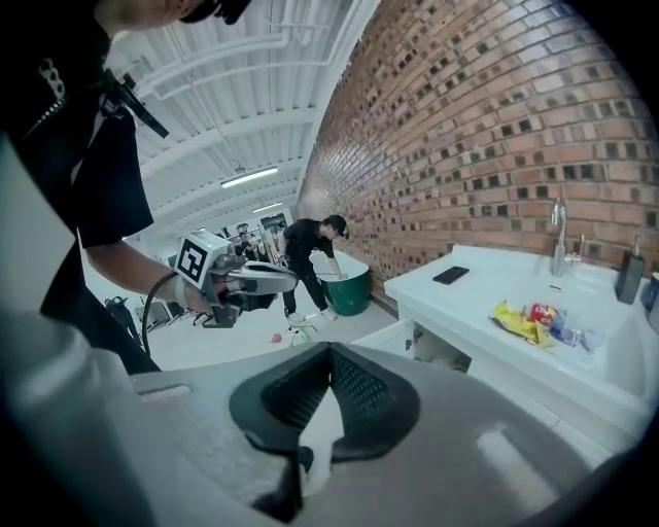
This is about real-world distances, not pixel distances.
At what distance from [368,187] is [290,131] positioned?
6.867 feet

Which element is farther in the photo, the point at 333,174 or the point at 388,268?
the point at 333,174

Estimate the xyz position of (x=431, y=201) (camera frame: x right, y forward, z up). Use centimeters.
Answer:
(57.2, 76.0, 36.8)

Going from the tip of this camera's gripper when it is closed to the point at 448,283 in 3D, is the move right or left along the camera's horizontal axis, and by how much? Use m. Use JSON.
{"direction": "right", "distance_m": 0.433}

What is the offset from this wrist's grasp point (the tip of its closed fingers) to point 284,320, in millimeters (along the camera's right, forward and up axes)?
(-625, 1939, -695)

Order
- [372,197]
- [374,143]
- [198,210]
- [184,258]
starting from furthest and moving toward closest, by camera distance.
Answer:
1. [198,210]
2. [372,197]
3. [374,143]
4. [184,258]

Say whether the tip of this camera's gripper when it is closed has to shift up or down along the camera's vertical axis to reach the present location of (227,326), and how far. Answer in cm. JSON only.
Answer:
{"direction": "down", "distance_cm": 5.4}

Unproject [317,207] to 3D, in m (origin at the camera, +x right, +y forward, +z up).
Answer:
(-0.272, 3.142, 1.226)

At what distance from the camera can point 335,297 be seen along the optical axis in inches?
69.15

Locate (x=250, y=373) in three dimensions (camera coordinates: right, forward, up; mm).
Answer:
(-37, 59, -49)

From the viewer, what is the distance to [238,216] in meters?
5.064

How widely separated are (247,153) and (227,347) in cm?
328.4

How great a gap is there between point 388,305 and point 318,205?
7.561 ft

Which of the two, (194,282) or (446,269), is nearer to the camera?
(194,282)

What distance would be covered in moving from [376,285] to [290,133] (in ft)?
9.430

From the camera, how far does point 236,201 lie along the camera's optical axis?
4.296 metres

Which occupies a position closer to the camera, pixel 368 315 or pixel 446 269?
pixel 446 269

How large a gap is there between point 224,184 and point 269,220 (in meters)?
2.594

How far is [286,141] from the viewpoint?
2438mm

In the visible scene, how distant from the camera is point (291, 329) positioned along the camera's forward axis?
1788mm

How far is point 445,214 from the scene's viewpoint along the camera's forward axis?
2.324ft

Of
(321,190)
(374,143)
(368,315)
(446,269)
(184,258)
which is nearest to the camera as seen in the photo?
(184,258)

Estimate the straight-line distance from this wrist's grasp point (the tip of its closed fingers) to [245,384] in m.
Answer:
0.063

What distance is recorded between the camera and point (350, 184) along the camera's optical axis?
1.563 metres

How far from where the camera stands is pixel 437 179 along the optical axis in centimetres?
67.4

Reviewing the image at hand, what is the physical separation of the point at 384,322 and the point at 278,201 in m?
5.173

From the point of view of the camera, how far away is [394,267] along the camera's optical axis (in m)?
1.324
